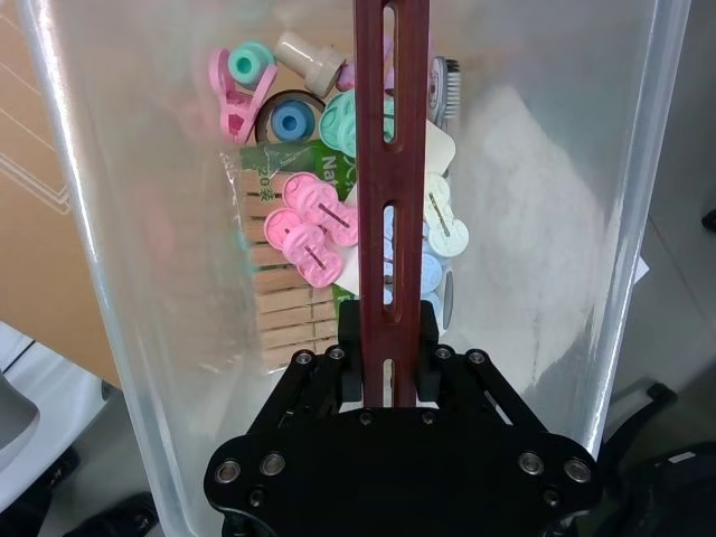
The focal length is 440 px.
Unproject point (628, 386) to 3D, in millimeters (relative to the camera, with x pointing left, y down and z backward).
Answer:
(-838, 362, -1339)

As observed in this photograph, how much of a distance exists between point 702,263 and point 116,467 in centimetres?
169.8

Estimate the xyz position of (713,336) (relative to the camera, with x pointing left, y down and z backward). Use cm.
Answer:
(-109.6, 20.6, -133.3)

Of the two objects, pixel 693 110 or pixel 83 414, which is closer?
pixel 83 414

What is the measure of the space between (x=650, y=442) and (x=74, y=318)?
148.1 cm

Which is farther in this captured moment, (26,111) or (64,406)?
(64,406)

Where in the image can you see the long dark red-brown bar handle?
[386, 134]

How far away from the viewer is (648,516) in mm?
827

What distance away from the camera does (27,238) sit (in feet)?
1.419

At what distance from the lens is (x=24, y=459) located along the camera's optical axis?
75.6 cm

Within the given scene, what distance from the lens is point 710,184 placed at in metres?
1.166

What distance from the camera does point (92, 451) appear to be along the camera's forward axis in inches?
43.08

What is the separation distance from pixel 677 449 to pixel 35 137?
117.2cm

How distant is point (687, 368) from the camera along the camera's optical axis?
1.359 meters

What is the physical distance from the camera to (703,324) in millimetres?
1316

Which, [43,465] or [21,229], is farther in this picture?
[43,465]

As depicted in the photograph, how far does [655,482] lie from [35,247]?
3.592 feet

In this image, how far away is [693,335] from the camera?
52.06 inches
